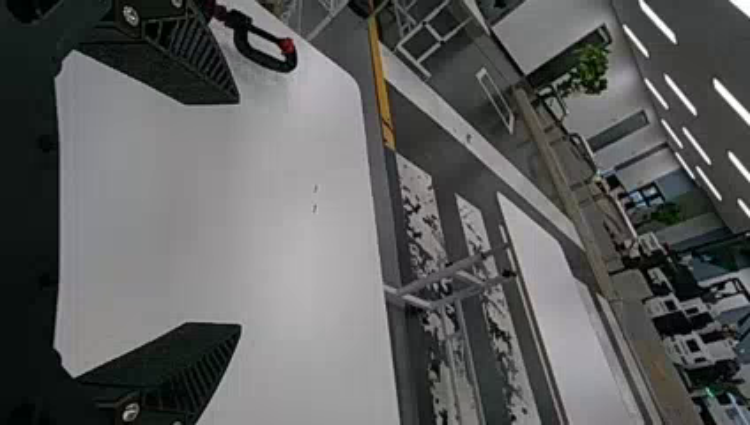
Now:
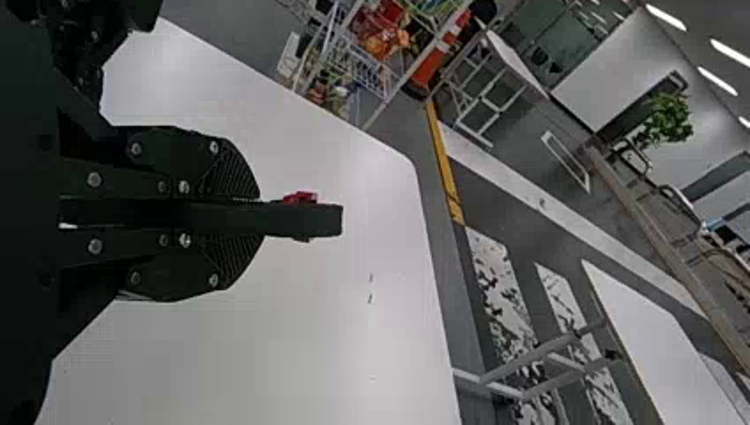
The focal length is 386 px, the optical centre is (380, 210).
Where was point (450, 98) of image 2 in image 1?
[393, 19]
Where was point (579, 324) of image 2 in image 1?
[484, 249]
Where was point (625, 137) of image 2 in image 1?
[551, 83]
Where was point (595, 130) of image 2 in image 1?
[525, 73]
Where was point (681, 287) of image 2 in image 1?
[570, 224]
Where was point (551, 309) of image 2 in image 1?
[463, 235]
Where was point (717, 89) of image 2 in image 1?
[634, 48]
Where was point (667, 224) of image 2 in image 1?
[570, 168]
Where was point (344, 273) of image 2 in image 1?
[291, 183]
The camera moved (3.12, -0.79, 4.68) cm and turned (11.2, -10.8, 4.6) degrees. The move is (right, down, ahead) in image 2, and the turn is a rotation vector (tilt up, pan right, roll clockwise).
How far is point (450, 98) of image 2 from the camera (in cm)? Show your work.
Same point in image 1: (393, 19)
Lens distortion: small
Corrected for the turn = (393, 19) rotated by (-11.2, 10.8, -4.6) degrees = (452, 100)
Parallax in x = 452 − 450 = 2 px, too small to triangulate
Estimated depth ≈ 413.6 cm
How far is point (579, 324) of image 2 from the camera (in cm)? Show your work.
Same point in image 1: (484, 249)
Lens distortion: small
Corrected for the turn = (484, 249) rotated by (-11.2, 10.8, -4.6) degrees = (580, 321)
Parallax in y = 321 − 324 = -3 px, too small to triangulate
Estimated depth ≈ 263.9 cm
